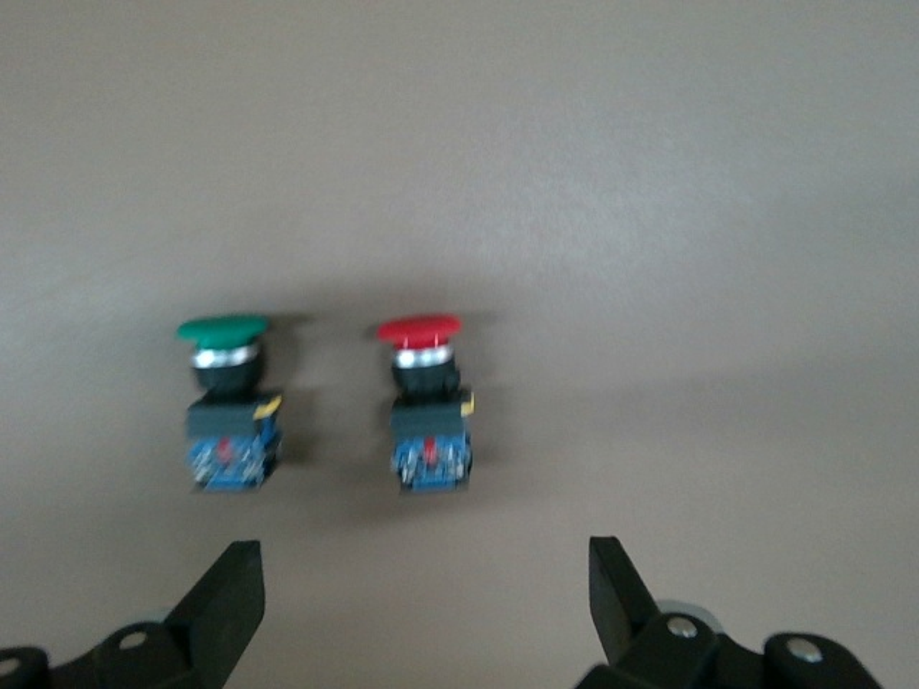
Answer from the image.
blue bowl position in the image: Not in this picture
